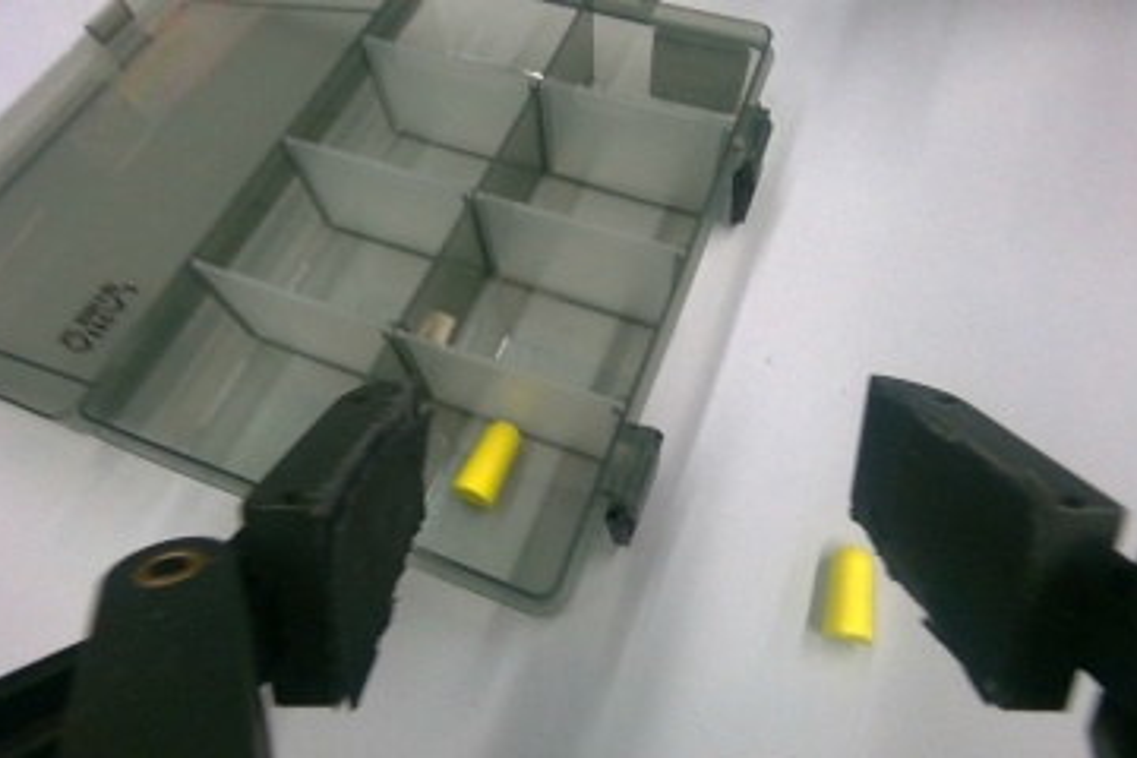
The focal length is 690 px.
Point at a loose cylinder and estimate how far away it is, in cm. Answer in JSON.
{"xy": [851, 595], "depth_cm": 17.7}
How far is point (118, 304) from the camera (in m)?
0.21
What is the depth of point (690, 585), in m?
0.19
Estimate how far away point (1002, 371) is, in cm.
21.6
